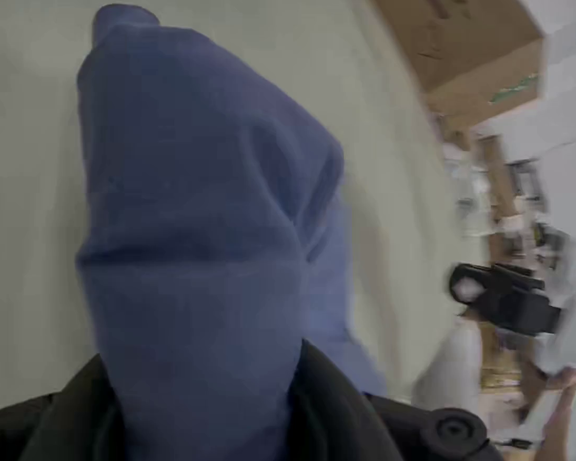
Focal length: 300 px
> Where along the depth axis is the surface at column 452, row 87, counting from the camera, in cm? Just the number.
80.3
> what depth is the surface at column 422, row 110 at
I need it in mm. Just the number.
691
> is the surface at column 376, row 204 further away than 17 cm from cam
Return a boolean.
true
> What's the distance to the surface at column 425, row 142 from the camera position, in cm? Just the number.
60.3
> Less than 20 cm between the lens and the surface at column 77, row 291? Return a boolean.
true
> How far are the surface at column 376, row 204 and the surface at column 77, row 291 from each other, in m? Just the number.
0.301
